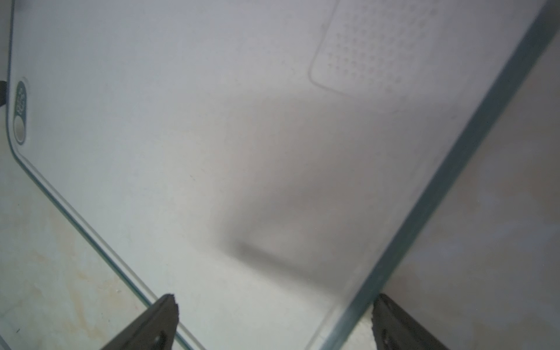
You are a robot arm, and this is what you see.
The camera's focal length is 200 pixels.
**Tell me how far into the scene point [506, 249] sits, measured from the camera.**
About 7.3cm.

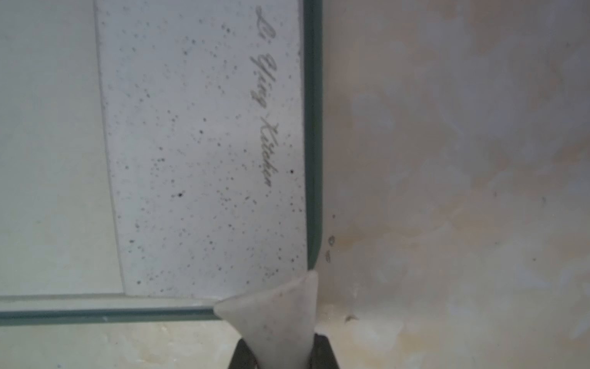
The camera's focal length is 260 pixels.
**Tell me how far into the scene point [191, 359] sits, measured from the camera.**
About 11.7cm.

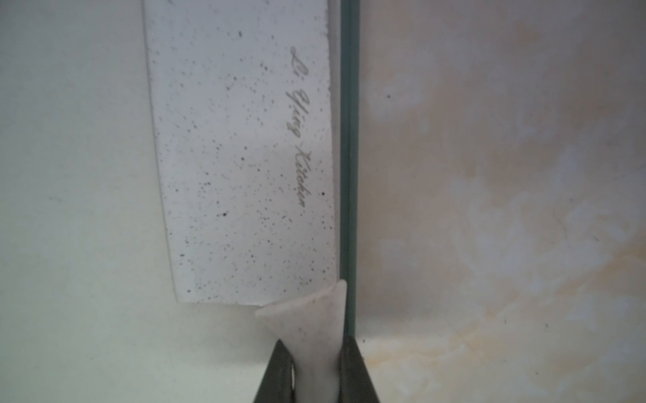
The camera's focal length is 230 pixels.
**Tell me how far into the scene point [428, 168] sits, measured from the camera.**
About 9.4cm.

